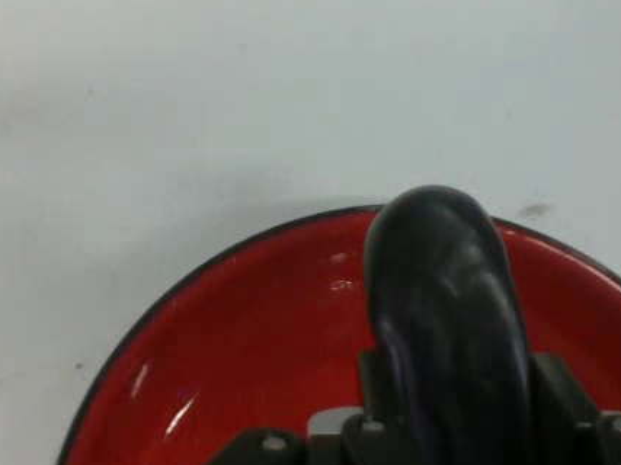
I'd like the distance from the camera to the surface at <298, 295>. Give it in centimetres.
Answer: Roughly 34.4 centimetres
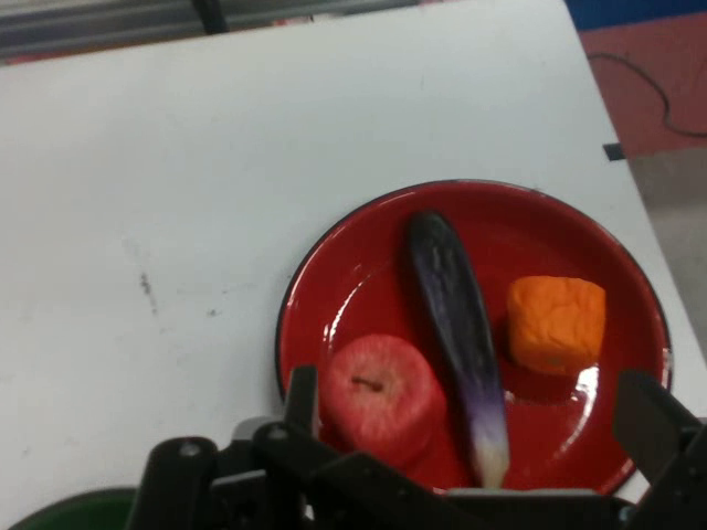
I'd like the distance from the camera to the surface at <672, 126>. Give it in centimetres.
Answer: Roughly 118.4 centimetres
